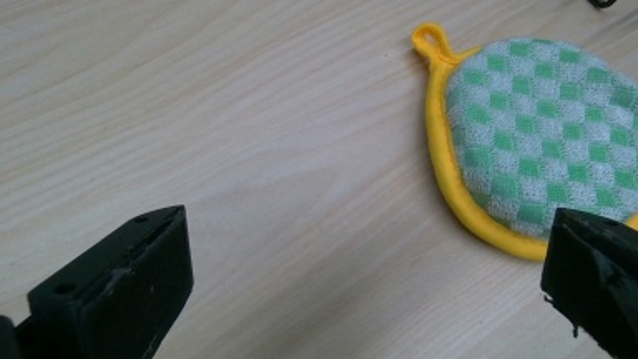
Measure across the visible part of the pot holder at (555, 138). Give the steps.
Physical size: about 11.1 cm
Edge pixels: (514, 254), (546, 40)
Size in the image = sqrt((546 - 514)^2 + (254 - 40)^2) = 216 px
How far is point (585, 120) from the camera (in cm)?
17.2
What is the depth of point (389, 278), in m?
0.169
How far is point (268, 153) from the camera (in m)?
0.183
